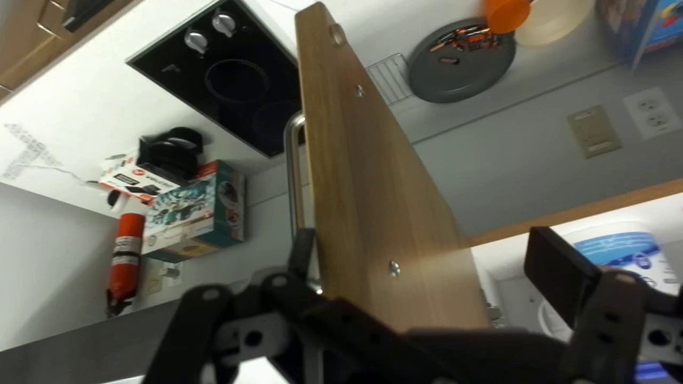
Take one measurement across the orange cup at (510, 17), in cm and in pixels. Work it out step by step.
Physical size ≈ 8.0 cm
Endpoints: (485, 17), (527, 17)
Size in the image = 527 − 485 = 42 px
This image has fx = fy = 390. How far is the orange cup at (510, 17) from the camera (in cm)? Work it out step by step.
Distance from the camera = focal length × physical size ÷ size in the image = 390 × 8.0 ÷ 42 = 74.3 cm
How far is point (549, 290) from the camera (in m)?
0.14
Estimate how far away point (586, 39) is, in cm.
90.1
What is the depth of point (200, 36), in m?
0.77
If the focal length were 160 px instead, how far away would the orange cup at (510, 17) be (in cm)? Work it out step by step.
Distance from the camera = focal length × physical size ÷ size in the image = 160 × 8.0 ÷ 42 = 30.5 cm
